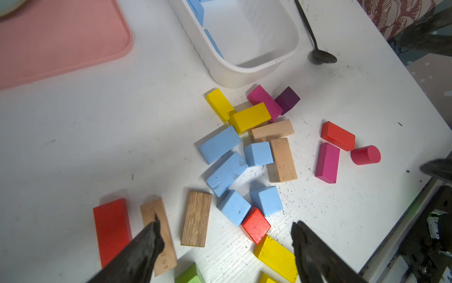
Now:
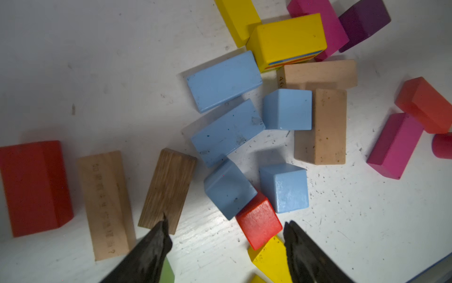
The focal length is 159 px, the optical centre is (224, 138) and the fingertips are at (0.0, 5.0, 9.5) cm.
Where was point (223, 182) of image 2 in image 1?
[230, 202]
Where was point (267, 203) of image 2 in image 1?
[258, 211]
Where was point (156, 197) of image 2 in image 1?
[190, 222]
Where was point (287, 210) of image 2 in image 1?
[271, 214]
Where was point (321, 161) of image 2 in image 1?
[283, 179]
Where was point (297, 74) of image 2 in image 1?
[260, 132]
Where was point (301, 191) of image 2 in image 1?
[276, 200]
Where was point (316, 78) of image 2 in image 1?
[270, 133]
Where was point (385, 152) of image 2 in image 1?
[322, 167]
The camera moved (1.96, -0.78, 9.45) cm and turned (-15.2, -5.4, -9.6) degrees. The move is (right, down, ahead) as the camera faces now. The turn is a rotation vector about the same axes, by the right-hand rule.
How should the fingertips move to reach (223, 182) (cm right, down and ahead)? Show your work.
Same point in image 1: (230, 202)
Lens distortion: small, but non-square pixels can throw off triangulation
Depth by eye ~ 11.9 cm
Right of the camera ~ -0.1 cm
Down from the camera ~ 3.1 cm
From the fingertips = (right, down, depth) - fingertips = (-0.1, 3.1, 11.9) - (0.0, 5.0, 9.5) = (-0.1, -1.9, 2.4) cm
If I closed now, would that point be between the fingertips? no
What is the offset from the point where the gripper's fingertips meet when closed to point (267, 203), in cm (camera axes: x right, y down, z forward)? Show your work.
Same point in image 1: (258, 211)
Lens distortion: small, but non-square pixels can throw off triangulation
Depth by eye ~ 12.5 cm
Right of the camera ~ 3.3 cm
Down from the camera ~ 4.8 cm
From the fingertips = (right, down, depth) - fingertips = (3.3, 4.8, 12.5) - (0.0, 5.0, 9.5) = (3.3, -0.2, 3.0) cm
If I closed now, would that point be between the fingertips? no
